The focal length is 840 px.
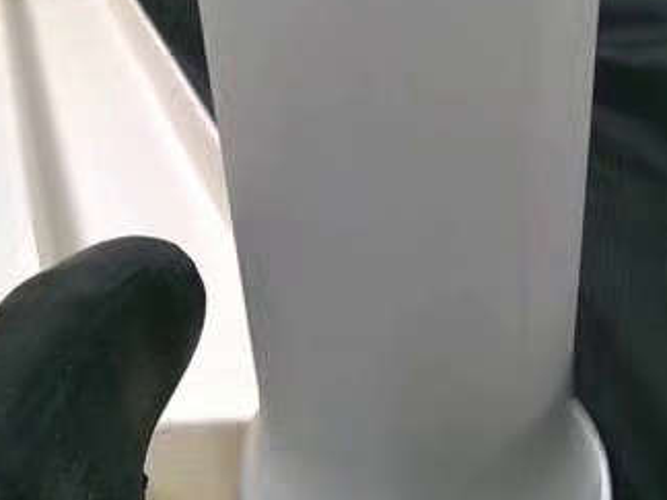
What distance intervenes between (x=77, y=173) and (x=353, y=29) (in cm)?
21.8

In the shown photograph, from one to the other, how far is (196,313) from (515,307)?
0.117 feet

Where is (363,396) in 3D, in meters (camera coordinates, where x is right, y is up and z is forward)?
(0.003, -0.014, 0.080)

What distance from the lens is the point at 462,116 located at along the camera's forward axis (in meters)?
0.065

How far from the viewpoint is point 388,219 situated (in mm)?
70

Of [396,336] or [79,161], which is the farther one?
[79,161]

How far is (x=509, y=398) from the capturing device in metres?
0.081

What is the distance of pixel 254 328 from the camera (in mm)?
86

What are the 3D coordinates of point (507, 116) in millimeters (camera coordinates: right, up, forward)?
(14, 11, 66)

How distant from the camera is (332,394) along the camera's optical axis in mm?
82

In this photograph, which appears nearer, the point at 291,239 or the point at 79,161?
the point at 291,239

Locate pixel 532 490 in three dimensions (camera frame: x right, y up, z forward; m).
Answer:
(0.020, -0.025, 0.087)

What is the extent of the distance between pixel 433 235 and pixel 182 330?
0.031m

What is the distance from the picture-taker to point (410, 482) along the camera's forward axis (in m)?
0.084

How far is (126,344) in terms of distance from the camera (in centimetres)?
7.9

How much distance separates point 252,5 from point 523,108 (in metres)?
0.023

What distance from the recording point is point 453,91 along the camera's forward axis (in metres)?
0.064

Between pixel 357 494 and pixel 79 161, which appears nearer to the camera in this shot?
pixel 357 494

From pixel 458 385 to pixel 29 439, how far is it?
0.037 meters

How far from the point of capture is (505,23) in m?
0.062
